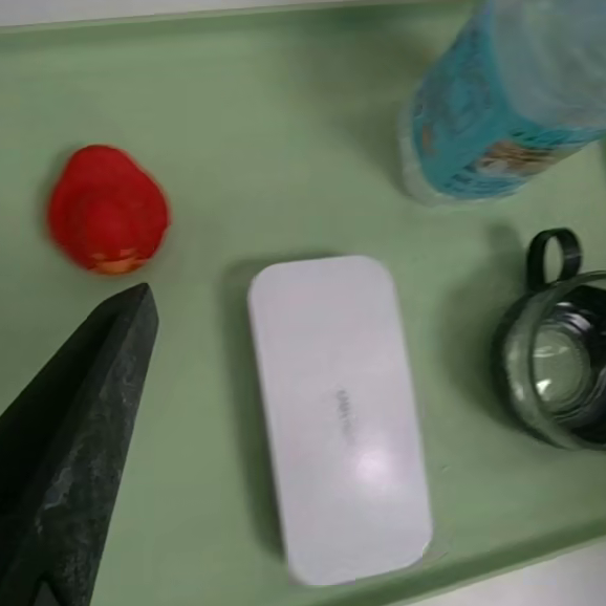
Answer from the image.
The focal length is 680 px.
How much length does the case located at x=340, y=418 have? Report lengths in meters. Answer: roughly 0.13 m
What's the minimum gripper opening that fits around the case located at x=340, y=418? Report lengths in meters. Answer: roughly 0.06 m
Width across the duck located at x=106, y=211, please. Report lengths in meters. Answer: roughly 0.05 m
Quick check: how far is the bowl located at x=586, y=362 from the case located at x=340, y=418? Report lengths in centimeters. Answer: roughly 13 cm
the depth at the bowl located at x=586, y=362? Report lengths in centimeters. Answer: roughly 33 cm
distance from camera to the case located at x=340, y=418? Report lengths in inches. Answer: roughly 10 in
